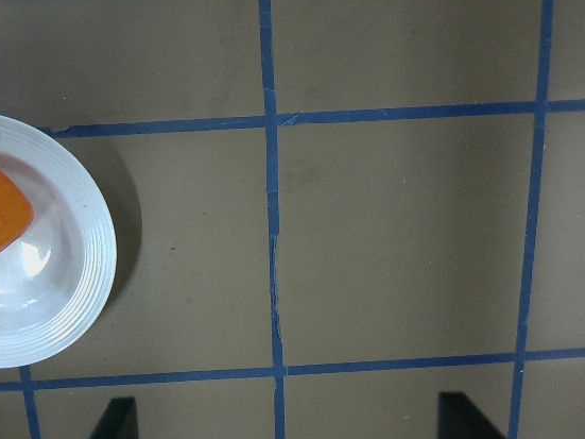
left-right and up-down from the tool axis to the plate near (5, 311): 23.2 cm to the left, 5.1 cm down
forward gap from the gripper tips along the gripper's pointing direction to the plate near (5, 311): 28.4 cm
